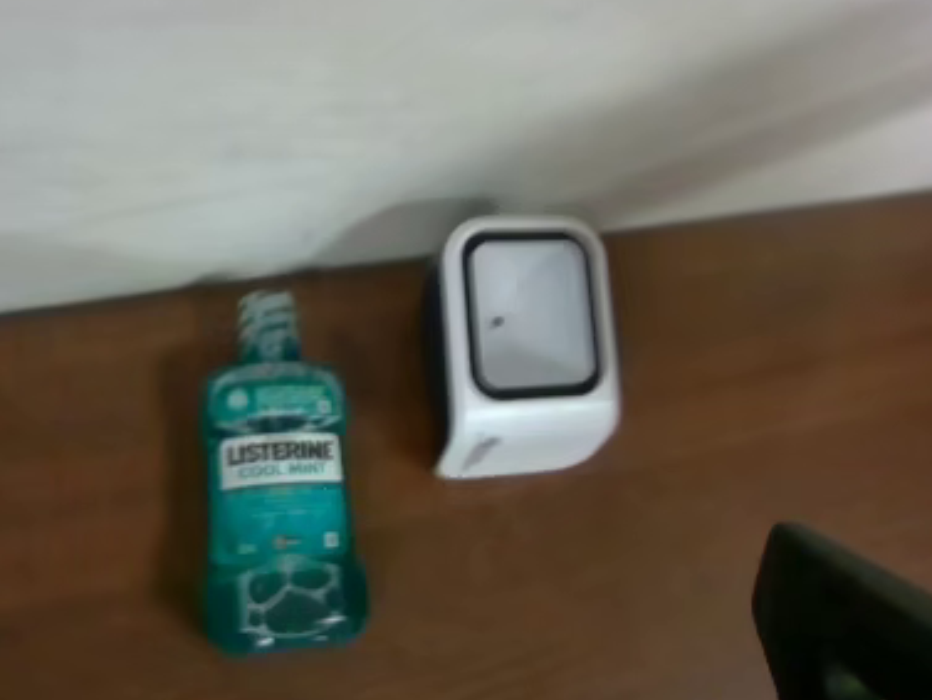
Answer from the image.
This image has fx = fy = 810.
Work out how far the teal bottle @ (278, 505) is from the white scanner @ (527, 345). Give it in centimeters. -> Best guess: 14.7 cm.
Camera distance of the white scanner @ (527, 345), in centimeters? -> 41.0 cm or so.
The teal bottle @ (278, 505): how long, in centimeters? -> I'd say 17.8 cm.
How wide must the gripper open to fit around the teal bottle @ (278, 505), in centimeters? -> Probably around 6.7 cm.
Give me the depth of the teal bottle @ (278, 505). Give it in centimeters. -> 37.9 cm from the camera.
